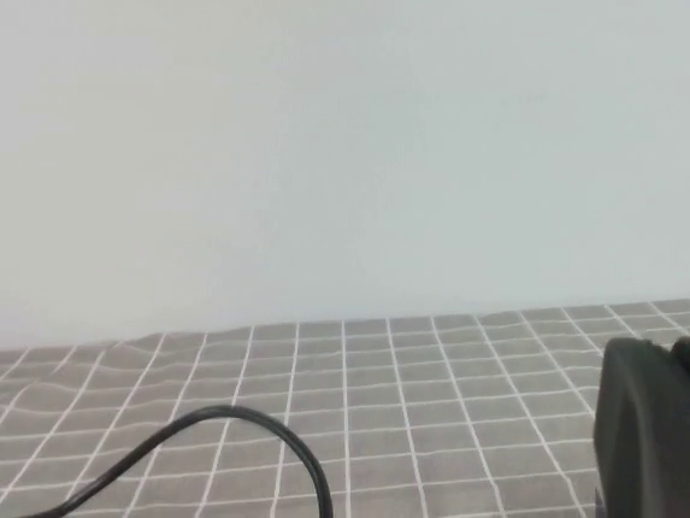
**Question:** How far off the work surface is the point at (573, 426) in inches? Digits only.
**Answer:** 0.0

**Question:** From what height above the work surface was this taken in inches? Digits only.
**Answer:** 11.4

